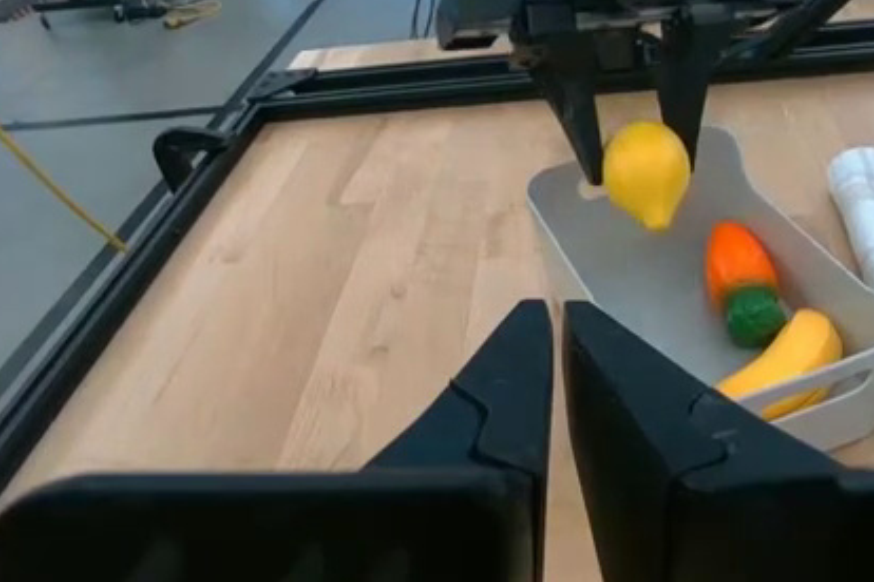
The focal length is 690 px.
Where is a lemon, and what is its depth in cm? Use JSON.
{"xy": [644, 150], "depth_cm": 32.1}
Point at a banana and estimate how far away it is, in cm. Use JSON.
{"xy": [803, 348], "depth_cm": 34.1}
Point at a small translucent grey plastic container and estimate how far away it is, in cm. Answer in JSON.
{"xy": [625, 266], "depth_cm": 45.2}
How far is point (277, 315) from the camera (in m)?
0.471
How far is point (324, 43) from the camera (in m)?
3.218
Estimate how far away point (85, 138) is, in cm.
276.6
